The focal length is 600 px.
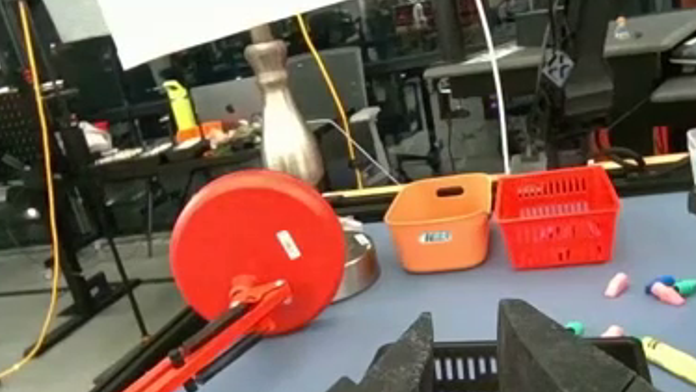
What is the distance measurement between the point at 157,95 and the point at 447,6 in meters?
1.657

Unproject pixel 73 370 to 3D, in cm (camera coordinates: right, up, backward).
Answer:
(-105.0, -67.5, -236.3)

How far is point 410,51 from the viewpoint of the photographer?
3.129 metres

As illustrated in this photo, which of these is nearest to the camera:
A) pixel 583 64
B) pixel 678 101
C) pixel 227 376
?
pixel 227 376

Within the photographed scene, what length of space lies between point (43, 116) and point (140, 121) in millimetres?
481

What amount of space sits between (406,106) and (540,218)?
288.1 centimetres

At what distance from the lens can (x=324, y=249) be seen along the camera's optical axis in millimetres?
507

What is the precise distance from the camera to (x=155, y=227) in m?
3.613

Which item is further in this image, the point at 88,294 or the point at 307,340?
the point at 88,294

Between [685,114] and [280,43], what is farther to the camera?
[685,114]

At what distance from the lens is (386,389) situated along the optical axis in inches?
2.78

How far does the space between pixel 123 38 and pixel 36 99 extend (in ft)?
5.805

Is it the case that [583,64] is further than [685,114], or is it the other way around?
[685,114]

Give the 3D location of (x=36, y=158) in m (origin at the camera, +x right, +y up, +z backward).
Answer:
(-1.086, 0.127, -2.207)

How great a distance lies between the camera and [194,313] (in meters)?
0.572

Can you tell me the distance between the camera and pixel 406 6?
306.3cm

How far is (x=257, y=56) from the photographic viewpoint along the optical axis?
0.559 meters

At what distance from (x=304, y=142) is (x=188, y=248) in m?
0.152

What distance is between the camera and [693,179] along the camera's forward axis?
26.30 inches

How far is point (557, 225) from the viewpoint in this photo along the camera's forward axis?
1.753 ft

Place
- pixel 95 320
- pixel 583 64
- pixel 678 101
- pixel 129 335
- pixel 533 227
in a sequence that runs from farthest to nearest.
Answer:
pixel 95 320 > pixel 129 335 > pixel 678 101 > pixel 583 64 > pixel 533 227

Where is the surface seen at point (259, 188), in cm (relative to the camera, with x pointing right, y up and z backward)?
(-7.0, 0.5, -49.3)

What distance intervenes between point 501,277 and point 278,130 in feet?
0.828
